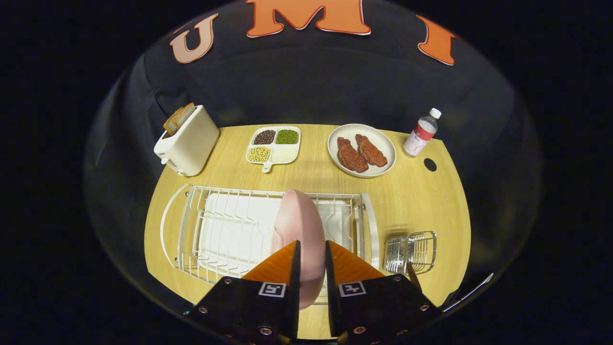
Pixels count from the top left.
range to the table at (412, 201) = 337mm
farther item, point (275, 87) vs point (338, 198) = point (275, 87)
est. distance the table at (412, 201) to point (338, 198) = 198mm
point (361, 108) to point (275, 87) straight line = 296mm
camera proximity point (408, 233) vs point (361, 108) = point (408, 233)
straight-line distance point (258, 203) to point (408, 233) = 354mm
range to point (258, 203) = 326mm
distant one of point (416, 84), point (231, 106) = point (231, 106)
